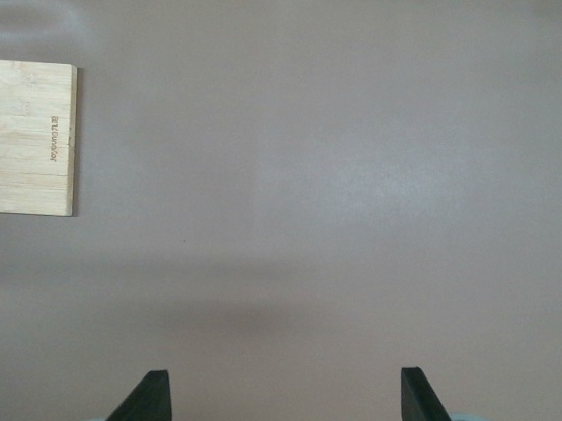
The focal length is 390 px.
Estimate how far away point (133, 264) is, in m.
0.638
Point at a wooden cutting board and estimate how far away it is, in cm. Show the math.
Location: (30, 94)
Edge pixels: (26, 212), (32, 62)
Size in the image = √((32 - 26)² + (212 - 62)²) = 150 px
Real size ≈ 23.6 cm
Distance from the camera = focal length · real size / size in the image = 390 · 23.6 / 150 = 61.4 cm
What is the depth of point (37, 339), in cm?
64.6
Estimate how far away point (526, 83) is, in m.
0.617
